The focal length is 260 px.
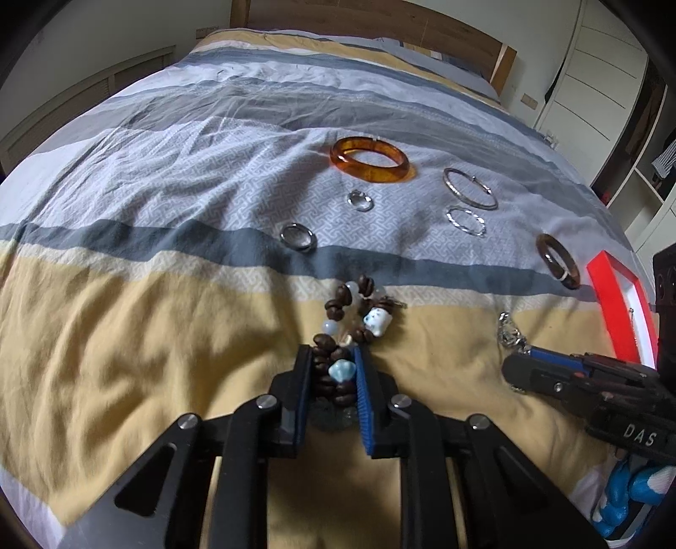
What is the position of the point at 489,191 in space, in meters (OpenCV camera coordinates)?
(0.182, -0.109, 0.251)

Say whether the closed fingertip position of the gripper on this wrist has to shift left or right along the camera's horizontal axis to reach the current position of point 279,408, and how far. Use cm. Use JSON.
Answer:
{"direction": "left", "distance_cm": 1.8}

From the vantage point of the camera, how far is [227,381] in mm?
102

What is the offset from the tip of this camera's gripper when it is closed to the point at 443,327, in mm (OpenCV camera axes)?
(62, -10, 7)

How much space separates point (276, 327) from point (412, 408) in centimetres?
7.1

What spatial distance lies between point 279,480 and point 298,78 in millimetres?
613

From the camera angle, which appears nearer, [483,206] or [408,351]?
[408,351]

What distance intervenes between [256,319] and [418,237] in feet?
0.403

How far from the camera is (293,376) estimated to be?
0.094 metres

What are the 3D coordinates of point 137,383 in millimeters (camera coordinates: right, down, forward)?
(-94, 47, 90)

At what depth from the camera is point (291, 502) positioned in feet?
0.240

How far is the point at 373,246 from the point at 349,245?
0.016 m

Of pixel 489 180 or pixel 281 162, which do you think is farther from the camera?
pixel 489 180

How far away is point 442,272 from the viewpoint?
162 mm

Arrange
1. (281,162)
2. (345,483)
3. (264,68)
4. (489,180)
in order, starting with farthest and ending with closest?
(264,68), (489,180), (281,162), (345,483)

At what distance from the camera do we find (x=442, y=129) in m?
0.346

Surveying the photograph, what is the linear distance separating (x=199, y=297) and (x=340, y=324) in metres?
0.072

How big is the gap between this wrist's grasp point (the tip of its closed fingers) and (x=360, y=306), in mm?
27

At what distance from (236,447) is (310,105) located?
15.19 inches

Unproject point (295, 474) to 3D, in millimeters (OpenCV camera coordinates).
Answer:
(-15, 74, 80)

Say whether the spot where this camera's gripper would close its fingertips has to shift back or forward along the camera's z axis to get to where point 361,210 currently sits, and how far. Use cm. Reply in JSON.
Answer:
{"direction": "forward", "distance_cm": 4.9}

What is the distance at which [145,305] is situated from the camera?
0.108 metres

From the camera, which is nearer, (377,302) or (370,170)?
(377,302)

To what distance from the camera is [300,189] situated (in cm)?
17.8

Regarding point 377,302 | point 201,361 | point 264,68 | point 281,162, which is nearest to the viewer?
point 201,361

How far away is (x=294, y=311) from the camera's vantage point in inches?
4.91

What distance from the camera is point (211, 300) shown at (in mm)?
118
